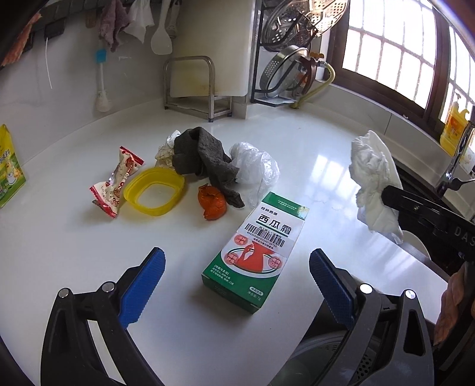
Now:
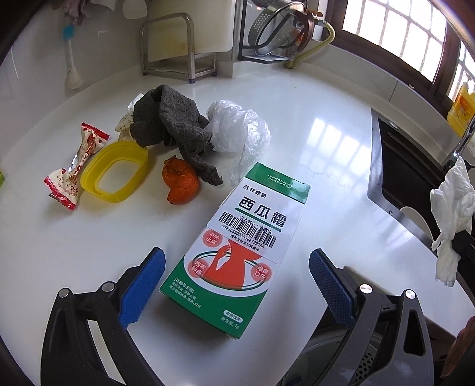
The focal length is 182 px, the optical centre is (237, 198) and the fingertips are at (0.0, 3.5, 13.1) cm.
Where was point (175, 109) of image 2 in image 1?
[208, 147]
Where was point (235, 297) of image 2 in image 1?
[258, 278]
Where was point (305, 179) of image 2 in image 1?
[306, 204]
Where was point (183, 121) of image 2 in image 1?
[216, 158]
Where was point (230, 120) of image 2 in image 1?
[251, 160]
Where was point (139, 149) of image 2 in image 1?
[175, 176]
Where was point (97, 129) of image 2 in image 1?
[133, 154]
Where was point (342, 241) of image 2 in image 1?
[335, 249]
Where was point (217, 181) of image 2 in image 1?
[241, 204]
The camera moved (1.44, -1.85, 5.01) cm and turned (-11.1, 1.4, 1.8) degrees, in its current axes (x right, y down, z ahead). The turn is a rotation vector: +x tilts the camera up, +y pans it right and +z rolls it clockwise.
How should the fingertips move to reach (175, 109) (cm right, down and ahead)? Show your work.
In image 1: (208, 147)
Lens distortion: too large to triangulate
Depth: about 14.1 cm
Right of the camera: about -5.5 cm
Down from the camera: about -7.9 cm
Offset = (right, down, depth) - fingertips = (-5.5, -7.9, 14.1) - (0.0, 3.5, 13.1) = (-5.5, -11.4, 1.0) cm
Is that point where the fingertips would close? no
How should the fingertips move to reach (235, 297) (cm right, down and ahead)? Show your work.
In image 1: (258, 278)
Lens distortion: large, but it has little effect on this depth
Corrected for the turn = (258, 278) rotated by (11.1, -1.4, -1.8) degrees = (254, 238)
Disparity in y = 238 - 297 = -59 px
Pixels from centre = 238 - 198 = 40 px
Depth = (focal length * move down - pixels from centre * move ahead) / disparity = (182 * (-1.85) - 40 * 5.01) / (-59) = (-336.7 - 200.4) / (-59) = -537.1 / (-59) = 9.1 cm
Right of the camera: about -0.1 cm
Down from the camera: about 5.5 cm
Offset = (right, down, depth) - fingertips = (-0.1, 5.5, 9.1) - (0.0, 3.5, 13.1) = (-0.1, 2.0, -4.0) cm
Is that point where the fingertips would close? maybe
